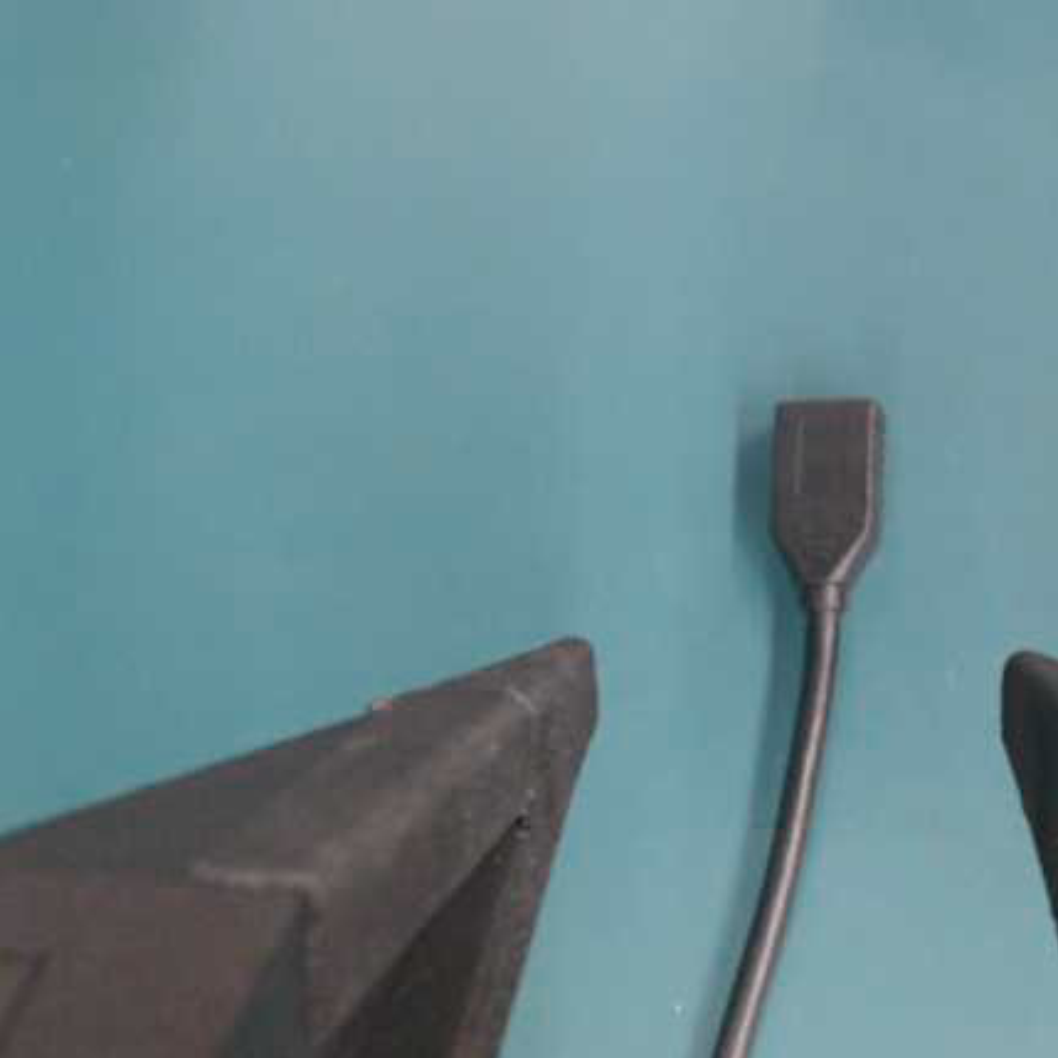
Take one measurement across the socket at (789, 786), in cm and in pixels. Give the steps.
True size: about 10.7 cm
Opposite edges: (763, 1006), (835, 401)
Apparent size = sqrt((835 - 763)^2 + (1006 - 401)^2) = 609 px
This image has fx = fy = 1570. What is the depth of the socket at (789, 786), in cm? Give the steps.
Distance = focal length * true size / apparent size = 1570 * 10.7 / 609 = 27.6 cm
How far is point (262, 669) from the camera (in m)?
0.293
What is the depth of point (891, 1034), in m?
0.276
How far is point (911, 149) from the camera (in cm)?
30.0
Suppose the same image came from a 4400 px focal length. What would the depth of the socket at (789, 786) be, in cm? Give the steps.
Distance = focal length * true size / apparent size = 4400 * 10.7 / 609 = 77.3 cm
